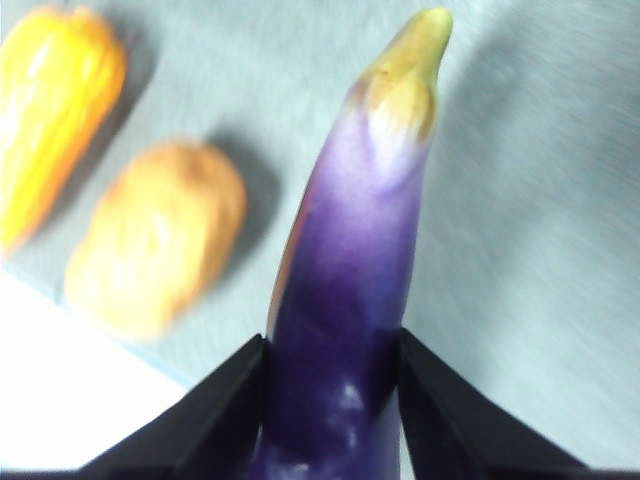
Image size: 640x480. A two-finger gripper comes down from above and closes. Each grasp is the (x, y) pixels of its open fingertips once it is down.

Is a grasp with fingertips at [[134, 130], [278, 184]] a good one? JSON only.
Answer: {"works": false, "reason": "slips"}

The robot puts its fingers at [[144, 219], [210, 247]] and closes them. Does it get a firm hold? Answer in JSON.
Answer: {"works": false, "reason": "too_narrow"}

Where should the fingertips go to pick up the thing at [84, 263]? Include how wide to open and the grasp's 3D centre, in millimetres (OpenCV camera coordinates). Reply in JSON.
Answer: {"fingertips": [[95, 191], [261, 276]], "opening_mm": 90, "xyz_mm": [-70, -2, 210]}

